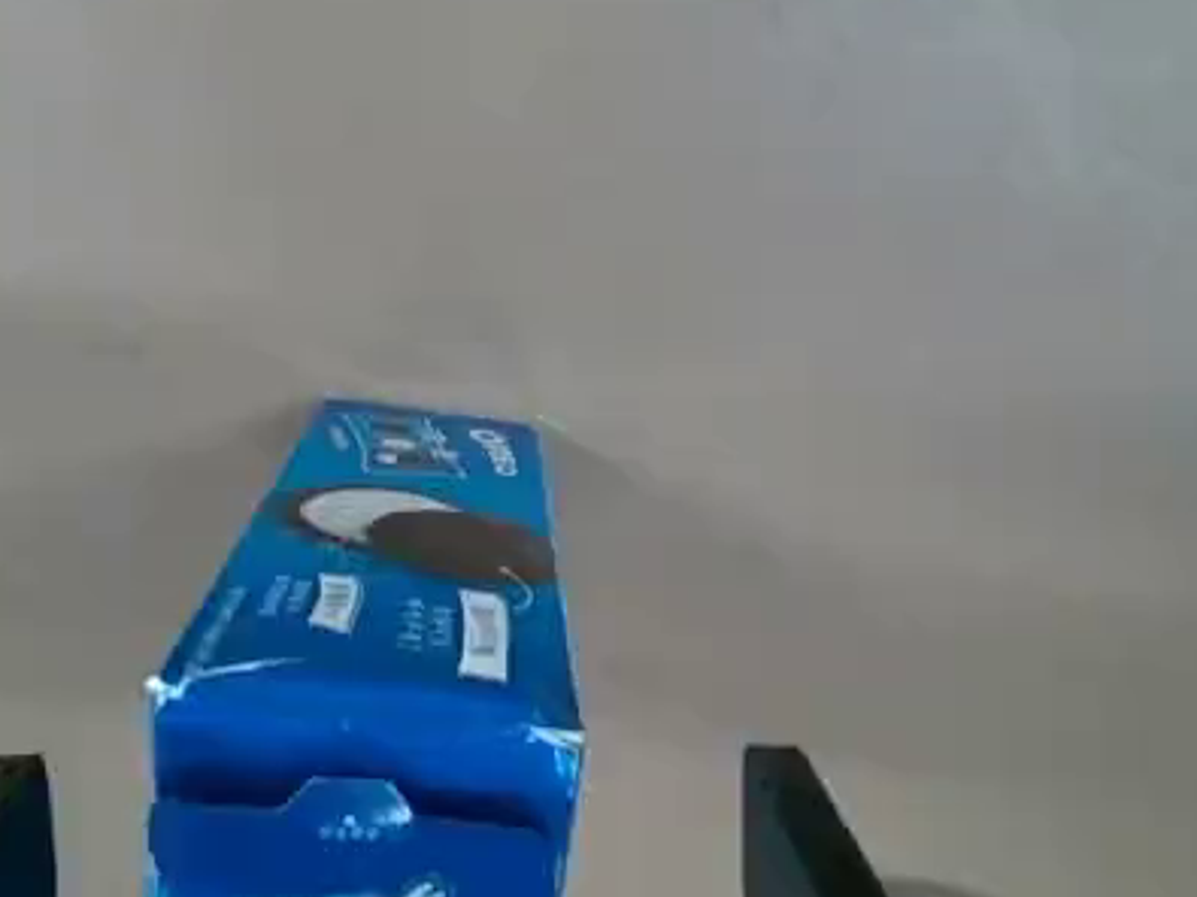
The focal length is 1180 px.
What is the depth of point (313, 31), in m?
0.317
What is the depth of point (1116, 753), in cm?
34.2
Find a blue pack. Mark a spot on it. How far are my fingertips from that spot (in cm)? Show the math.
Where the fingertips would meet: pixel (409, 758), depth: about 15.6 cm
Blue pack: pixel (365, 698), depth: about 16.2 cm
Ahead = object depth - fingertip depth = 16.2 - 15.6 = 0.6 cm
Right of the fingertips: about -0.6 cm
Down from the fingertips: about -0.6 cm
Total distance = sqrt(ahead^2 + right^2 + down^2) = sqrt(0.6^2 + (-0.6)^2 + (-0.6)^2) = 1.0 cm
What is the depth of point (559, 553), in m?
0.336
